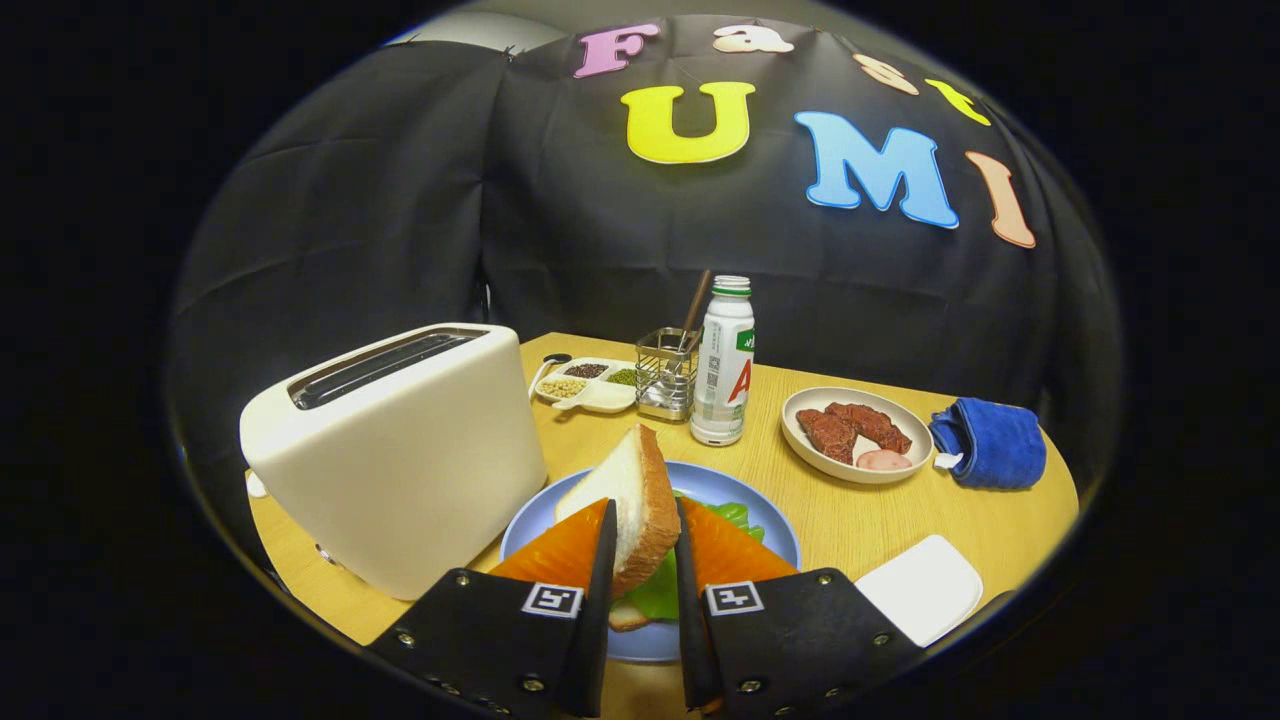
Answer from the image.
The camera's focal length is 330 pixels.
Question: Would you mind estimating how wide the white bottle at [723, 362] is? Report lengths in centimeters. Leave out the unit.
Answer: 5.4

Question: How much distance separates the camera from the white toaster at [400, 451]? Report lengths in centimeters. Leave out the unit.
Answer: 13.2

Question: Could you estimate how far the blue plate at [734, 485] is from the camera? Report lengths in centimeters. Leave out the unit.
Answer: 25.1

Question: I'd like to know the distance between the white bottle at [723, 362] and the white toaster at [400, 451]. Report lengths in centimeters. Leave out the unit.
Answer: 28.3

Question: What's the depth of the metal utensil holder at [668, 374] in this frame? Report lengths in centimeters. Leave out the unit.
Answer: 40.8

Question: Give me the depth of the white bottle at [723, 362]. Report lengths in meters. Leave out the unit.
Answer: 0.317

